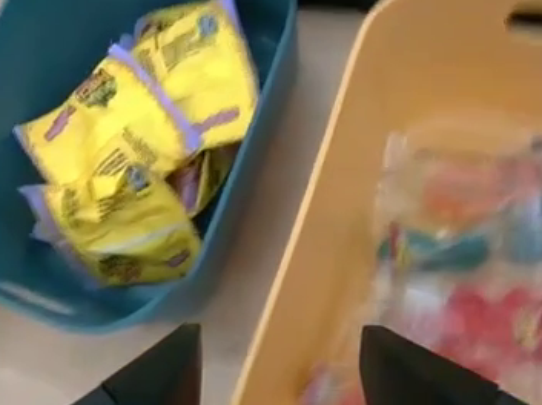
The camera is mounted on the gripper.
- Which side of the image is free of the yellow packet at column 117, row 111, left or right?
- Right.
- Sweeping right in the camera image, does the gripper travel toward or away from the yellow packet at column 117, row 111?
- Away from.
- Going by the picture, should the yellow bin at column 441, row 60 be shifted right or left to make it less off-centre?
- Left.
